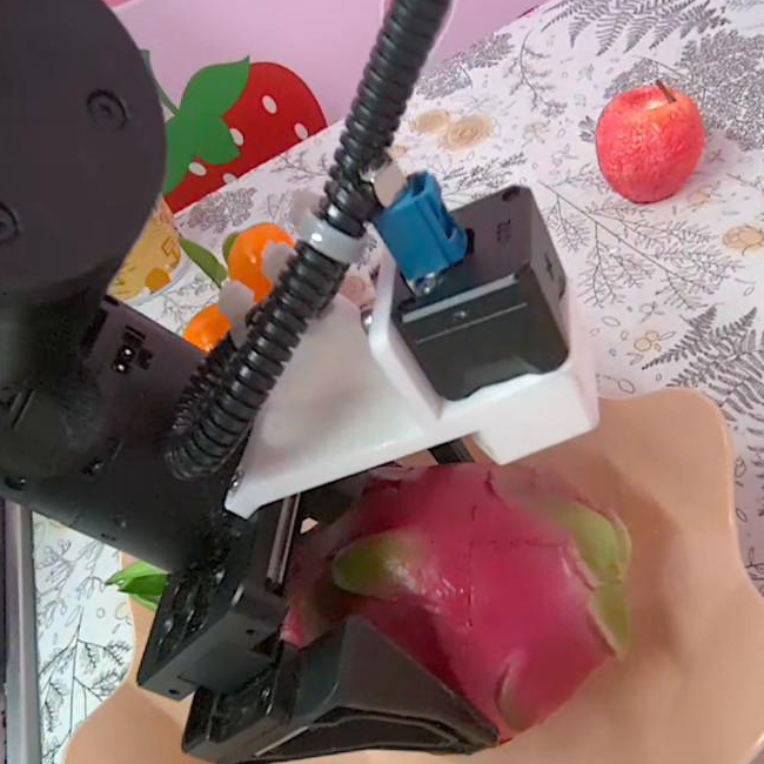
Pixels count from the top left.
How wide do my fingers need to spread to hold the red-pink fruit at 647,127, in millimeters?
~56 mm
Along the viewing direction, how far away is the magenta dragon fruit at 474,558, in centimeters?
~21 cm
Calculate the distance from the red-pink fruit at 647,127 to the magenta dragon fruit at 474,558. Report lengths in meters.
~0.31 m
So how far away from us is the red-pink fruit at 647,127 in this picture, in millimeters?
~422 mm
